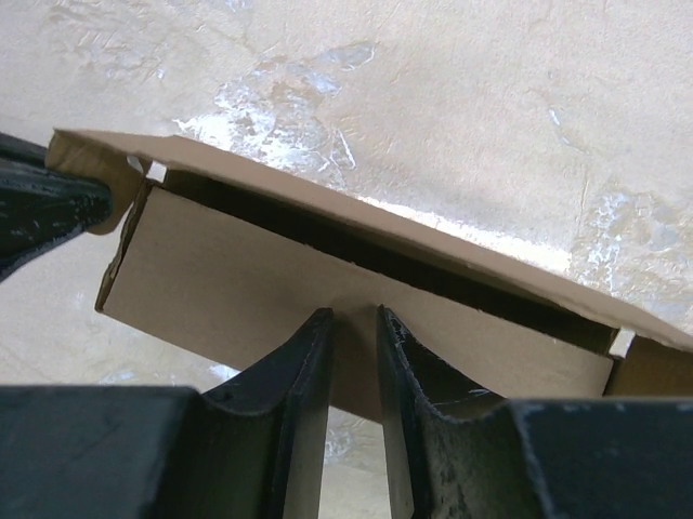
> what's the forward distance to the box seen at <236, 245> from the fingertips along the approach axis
0.7 in.
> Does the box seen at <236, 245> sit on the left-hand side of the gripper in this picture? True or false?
true
